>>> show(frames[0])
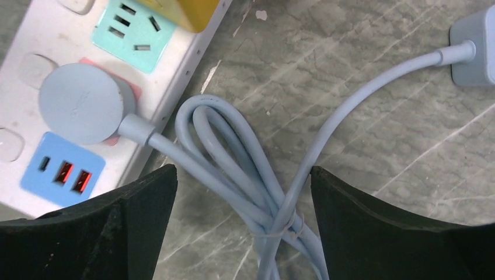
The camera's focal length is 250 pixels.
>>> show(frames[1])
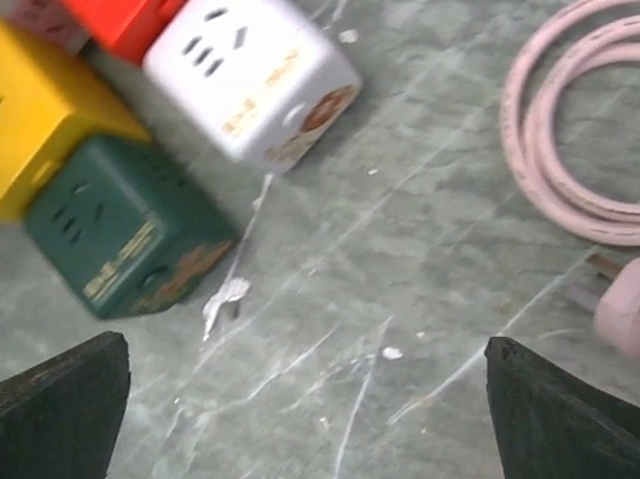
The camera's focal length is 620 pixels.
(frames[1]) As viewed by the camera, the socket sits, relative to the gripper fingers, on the left.
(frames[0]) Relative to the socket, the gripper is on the right.
